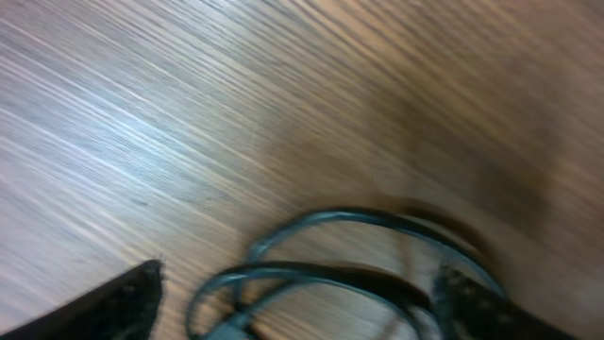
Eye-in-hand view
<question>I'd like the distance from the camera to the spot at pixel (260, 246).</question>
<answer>5.6 inches</answer>
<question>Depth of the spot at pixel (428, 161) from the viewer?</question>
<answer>4.7 inches</answer>
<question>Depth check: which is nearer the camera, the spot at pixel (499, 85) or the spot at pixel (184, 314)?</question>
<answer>The spot at pixel (499, 85)</answer>
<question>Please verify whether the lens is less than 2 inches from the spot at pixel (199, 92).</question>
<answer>No</answer>
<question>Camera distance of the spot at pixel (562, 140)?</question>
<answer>4.3 inches</answer>
